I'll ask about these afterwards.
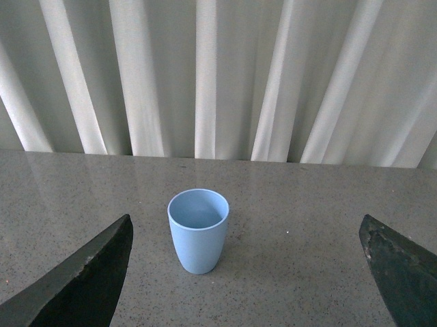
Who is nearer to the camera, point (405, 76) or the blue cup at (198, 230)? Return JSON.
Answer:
{"answer": "blue cup at (198, 230)"}
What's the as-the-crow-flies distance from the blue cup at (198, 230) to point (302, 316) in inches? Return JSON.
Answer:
{"answer_in": 6.8}
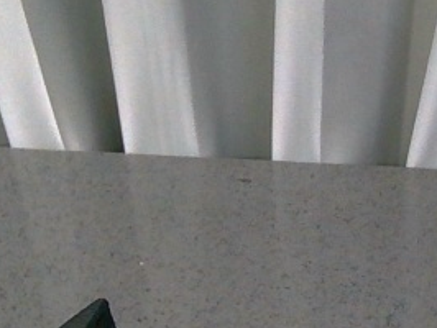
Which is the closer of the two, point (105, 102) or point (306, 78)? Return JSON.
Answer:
{"answer": "point (306, 78)"}
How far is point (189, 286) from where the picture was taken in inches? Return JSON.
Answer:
{"answer_in": 19.6}
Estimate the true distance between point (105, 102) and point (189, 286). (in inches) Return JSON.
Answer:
{"answer_in": 10.7}
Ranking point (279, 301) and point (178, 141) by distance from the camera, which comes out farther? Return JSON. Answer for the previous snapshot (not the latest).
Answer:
{"answer": "point (178, 141)"}
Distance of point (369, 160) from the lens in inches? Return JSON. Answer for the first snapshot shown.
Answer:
{"answer_in": 26.1}
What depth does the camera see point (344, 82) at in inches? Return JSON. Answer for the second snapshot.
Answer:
{"answer_in": 23.5}
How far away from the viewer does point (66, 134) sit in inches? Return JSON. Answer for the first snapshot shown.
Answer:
{"answer_in": 26.3}
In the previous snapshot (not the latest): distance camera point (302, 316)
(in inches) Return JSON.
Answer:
{"answer_in": 13.1}
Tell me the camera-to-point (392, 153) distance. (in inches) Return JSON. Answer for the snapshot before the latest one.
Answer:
{"answer_in": 24.6}
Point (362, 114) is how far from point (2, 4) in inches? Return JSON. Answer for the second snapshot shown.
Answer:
{"answer_in": 13.2}
